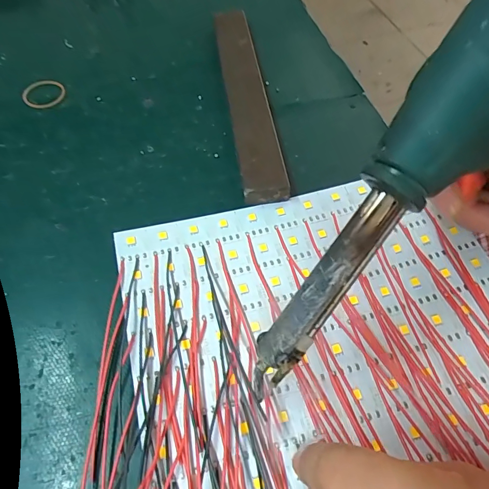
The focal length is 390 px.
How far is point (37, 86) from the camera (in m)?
0.311
